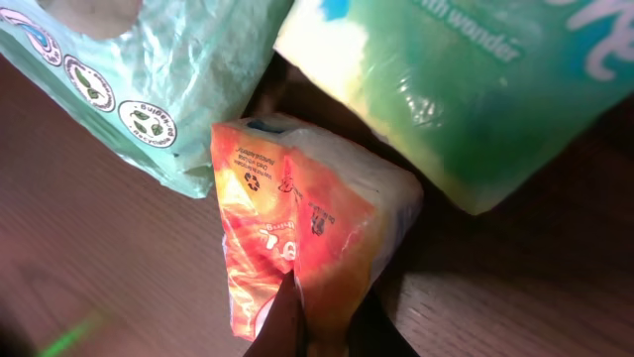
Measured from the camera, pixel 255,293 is 0.096 m away.
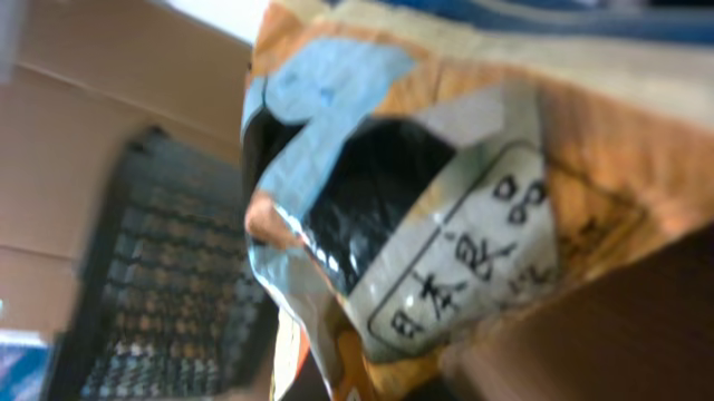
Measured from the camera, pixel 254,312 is 0.553 m away.
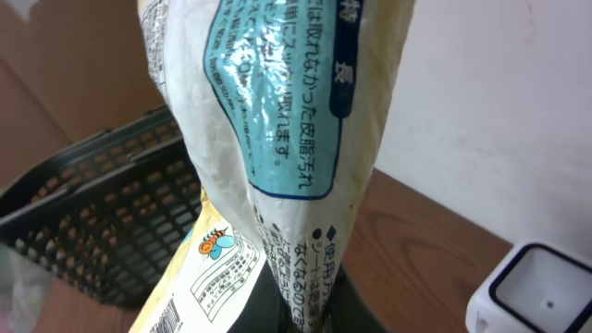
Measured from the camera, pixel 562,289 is 0.290 m away.
